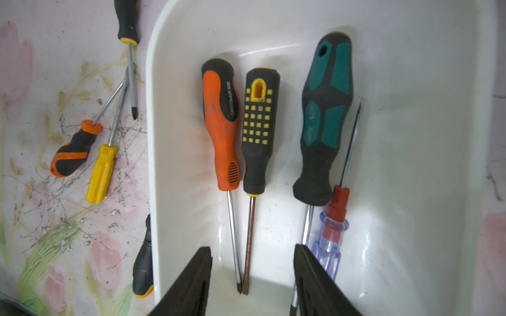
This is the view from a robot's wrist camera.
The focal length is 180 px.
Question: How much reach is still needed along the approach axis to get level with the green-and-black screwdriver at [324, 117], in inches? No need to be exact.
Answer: Roughly 2 inches ahead of the tips.

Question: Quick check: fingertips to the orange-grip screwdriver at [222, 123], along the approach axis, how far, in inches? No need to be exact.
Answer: 3 inches from the fingertips.

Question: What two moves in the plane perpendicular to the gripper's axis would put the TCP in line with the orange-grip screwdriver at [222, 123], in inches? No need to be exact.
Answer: In the end effector's frame, pointing the fingers straight at the orange-grip screwdriver at [222, 123] calls for a shift of 1 inch left and 2 inches up.

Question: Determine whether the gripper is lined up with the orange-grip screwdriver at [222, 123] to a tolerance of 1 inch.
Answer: Nope.

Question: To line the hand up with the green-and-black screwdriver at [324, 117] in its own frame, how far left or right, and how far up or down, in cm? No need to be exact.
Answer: Move the gripper 5 centimetres right and 6 centimetres up.

